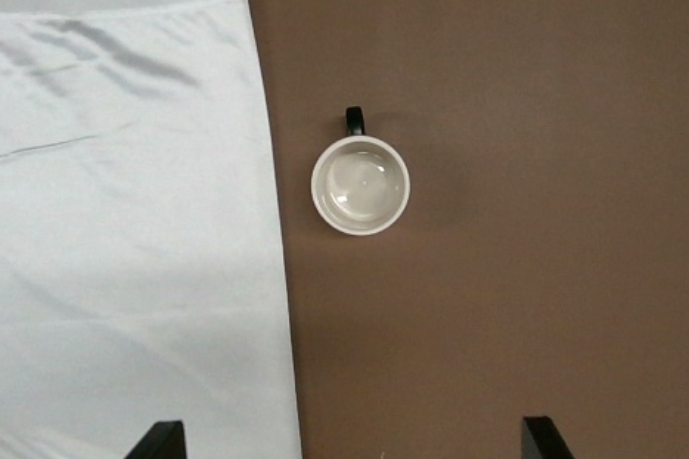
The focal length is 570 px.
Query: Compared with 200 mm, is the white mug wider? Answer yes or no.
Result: no
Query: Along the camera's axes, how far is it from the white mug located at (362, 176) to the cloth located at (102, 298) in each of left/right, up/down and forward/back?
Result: left 293 mm, then down 137 mm, then forward 13 mm
